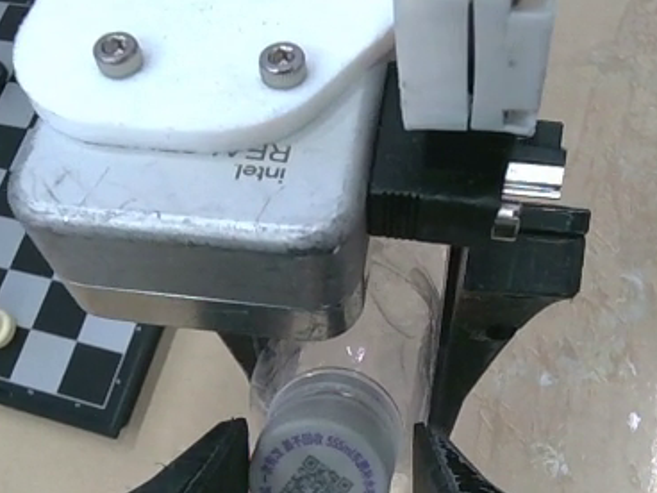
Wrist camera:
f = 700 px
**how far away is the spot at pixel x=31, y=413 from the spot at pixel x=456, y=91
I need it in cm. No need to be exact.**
It's about 43 cm.

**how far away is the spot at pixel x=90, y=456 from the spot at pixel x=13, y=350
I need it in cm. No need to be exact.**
It's about 9 cm.

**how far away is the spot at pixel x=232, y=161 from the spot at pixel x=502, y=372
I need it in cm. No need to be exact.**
It's about 35 cm.

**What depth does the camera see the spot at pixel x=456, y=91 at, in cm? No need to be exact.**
Roughly 7 cm from the viewpoint.

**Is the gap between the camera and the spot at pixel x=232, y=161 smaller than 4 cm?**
no

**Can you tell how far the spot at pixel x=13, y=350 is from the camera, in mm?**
455 mm, roughly.

